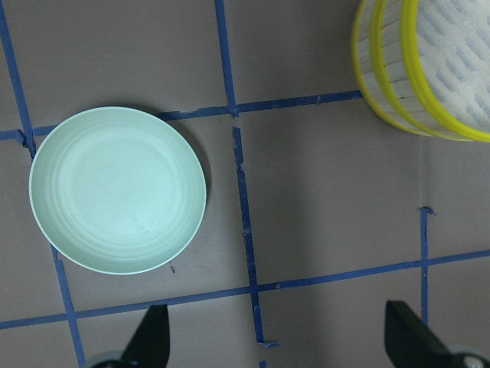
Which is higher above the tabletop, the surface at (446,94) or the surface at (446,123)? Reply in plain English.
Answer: The surface at (446,123) is higher.
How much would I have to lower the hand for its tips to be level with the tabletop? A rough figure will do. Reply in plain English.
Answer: The drop is 0.30 m.
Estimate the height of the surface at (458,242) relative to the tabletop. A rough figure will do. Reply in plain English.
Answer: Its height is 0.00 m.
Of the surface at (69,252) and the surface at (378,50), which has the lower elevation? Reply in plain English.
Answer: It's the surface at (69,252).
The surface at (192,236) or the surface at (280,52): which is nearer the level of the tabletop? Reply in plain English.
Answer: The surface at (280,52) is lower.
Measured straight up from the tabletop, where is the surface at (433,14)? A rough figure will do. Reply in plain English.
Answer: Its height is 0.09 m.
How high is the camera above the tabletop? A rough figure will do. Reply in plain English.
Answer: The camera is at 0.44 m.
